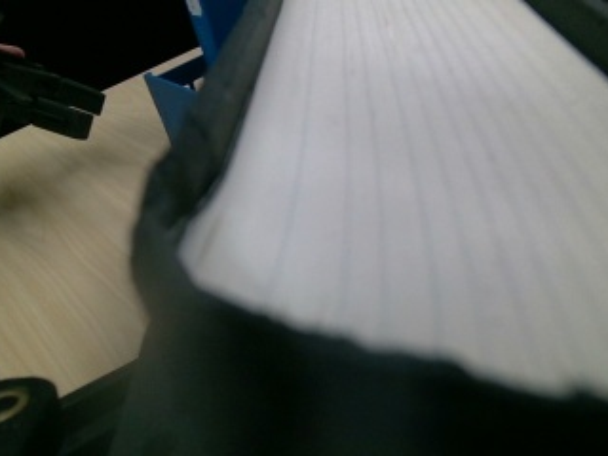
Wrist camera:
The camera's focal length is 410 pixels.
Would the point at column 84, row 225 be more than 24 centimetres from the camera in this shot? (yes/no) yes
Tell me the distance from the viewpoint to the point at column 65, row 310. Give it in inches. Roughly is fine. It's about 12 inches away.
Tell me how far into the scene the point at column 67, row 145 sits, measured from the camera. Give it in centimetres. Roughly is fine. It's about 47 centimetres away.
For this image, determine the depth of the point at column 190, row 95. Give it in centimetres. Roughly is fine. Its depth is about 31 centimetres.
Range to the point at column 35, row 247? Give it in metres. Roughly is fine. It's 0.35 metres away.
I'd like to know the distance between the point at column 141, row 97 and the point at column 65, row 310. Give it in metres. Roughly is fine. Roughly 0.33 metres.
